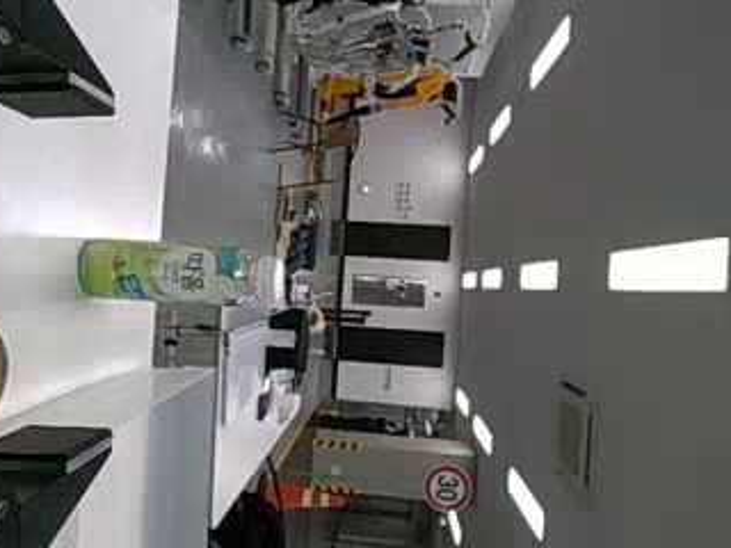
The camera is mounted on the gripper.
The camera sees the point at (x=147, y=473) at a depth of 0.501 meters.
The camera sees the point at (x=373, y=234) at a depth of 7.571 meters.
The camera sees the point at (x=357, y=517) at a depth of 7.110 meters.
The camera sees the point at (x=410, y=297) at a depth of 7.743 meters.
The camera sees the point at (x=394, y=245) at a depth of 7.691 meters.
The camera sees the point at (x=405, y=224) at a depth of 7.722 meters.
